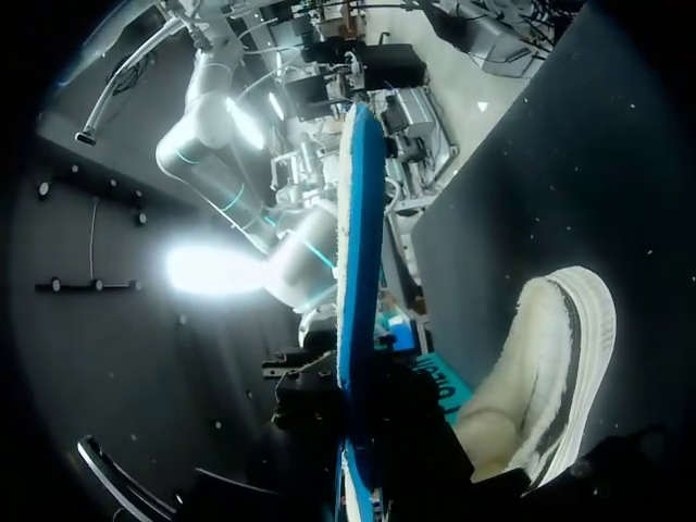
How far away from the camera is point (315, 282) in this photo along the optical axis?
1.207ft

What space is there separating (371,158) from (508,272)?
9.71 inches

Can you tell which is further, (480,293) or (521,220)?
(480,293)

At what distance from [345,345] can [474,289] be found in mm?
338

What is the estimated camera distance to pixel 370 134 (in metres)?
0.055

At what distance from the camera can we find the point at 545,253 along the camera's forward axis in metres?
0.147

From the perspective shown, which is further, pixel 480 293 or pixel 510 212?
pixel 480 293

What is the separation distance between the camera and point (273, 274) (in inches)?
14.27

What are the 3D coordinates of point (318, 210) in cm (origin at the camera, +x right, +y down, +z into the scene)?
(-5.0, -8.3, 38.0)

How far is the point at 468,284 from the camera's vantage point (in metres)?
0.361

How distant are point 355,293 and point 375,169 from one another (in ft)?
0.114

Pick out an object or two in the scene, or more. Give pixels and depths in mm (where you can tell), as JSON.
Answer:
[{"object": "shoe", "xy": [544, 371]}, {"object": "insole", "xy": [359, 240], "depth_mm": 62}]

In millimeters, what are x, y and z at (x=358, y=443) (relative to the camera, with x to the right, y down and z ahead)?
(4, 64, 62)

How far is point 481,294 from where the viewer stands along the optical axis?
0.311m

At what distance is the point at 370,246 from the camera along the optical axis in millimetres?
63

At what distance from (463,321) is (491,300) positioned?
15.4cm

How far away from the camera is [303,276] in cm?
36.3

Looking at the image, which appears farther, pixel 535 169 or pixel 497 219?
pixel 497 219
